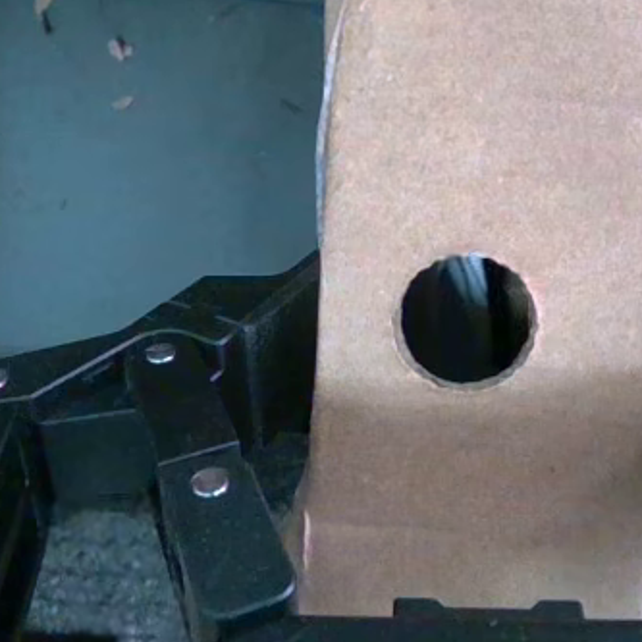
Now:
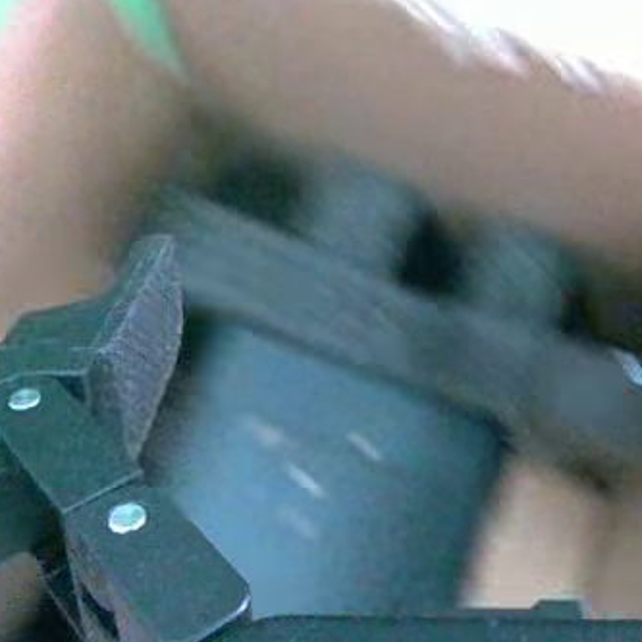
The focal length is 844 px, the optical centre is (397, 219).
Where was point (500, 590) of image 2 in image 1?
[346, 114]
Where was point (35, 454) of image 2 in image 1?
on the gripper
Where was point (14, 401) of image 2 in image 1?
on the gripper
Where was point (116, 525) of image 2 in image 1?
on the gripper
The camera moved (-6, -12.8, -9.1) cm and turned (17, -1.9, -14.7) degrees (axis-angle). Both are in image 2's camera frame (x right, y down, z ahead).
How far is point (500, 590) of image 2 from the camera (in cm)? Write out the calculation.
Match in image 1: (346, 114)
Lens distortion: small
With the camera's turn undone = (346, 114) rotated by (-17, 1.9, 14.7) degrees = (370, 358)
Shift in y = 358 − 590 = -232 px
Pixels from centre = 358 − 219 = 139 px
Depth = (focal length × move down − pixels from centre × move ahead) ÷ shift = (844 × (-12.8) − 139 × (-9.1)) ÷ (-232) = (-10803.2 − (-1264.9)) ÷ (-232) = -9538.3 ÷ (-232) = 41.1 cm
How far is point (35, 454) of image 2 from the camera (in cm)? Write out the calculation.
Match in image 1: it moves with the camera, so can't triangulate
Depth ≈ 9.2 cm
